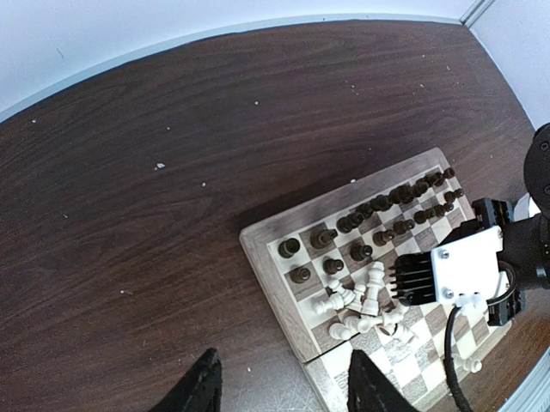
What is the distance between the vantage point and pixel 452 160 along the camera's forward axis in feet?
1.249

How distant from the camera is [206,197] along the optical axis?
0.984 ft

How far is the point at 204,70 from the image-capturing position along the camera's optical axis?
0.339 m

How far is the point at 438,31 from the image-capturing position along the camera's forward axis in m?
0.475

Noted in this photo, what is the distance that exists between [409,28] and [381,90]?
0.218 m

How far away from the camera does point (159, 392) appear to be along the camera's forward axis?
241 millimetres

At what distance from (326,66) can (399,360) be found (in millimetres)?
392

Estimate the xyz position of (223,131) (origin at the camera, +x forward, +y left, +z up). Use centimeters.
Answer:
(32.2, 6.9, 9.6)

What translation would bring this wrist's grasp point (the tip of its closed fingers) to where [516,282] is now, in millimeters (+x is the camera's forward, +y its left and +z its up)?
(70, -172, 2)

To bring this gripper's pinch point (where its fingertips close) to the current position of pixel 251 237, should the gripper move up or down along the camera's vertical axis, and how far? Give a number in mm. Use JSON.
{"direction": "up", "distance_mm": 31}

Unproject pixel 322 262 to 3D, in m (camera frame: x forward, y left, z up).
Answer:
(0.281, -0.039, -0.047)

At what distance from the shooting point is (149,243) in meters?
0.277

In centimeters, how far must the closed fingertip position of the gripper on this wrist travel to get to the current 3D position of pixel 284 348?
20.3

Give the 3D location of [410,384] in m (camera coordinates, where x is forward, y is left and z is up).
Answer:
(0.266, -0.143, -0.191)

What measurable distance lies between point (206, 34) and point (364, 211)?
13.06 inches

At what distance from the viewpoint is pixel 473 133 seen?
409 millimetres

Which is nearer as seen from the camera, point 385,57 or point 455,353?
point 455,353

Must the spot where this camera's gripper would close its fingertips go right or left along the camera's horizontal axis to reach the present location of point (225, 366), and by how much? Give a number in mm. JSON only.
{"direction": "left", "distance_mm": 59}

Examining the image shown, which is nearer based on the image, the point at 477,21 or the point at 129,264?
the point at 129,264

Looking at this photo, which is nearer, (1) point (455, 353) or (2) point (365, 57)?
(1) point (455, 353)

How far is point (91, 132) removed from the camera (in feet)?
0.955

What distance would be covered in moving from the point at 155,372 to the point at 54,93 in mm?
380

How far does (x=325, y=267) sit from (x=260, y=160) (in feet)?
0.449

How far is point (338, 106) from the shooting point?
1.186 ft

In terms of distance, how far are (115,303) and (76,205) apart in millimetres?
118

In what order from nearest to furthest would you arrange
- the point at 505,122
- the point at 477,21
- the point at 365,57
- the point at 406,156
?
1. the point at 406,156
2. the point at 365,57
3. the point at 505,122
4. the point at 477,21

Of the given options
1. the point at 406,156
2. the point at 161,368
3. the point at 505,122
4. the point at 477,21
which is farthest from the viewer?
the point at 477,21
